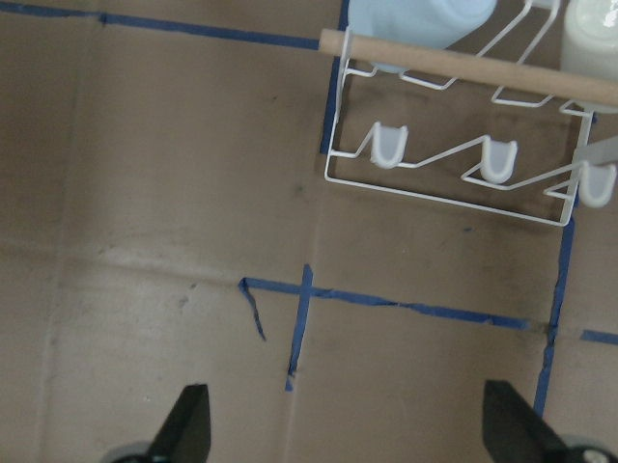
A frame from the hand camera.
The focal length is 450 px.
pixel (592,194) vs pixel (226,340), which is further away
pixel (226,340)
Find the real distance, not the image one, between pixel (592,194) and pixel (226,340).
0.336 metres
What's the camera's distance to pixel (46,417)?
0.454 metres
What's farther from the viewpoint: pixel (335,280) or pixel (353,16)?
pixel (335,280)
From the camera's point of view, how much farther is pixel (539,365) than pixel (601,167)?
0.099 metres
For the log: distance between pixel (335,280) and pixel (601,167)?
0.238 metres
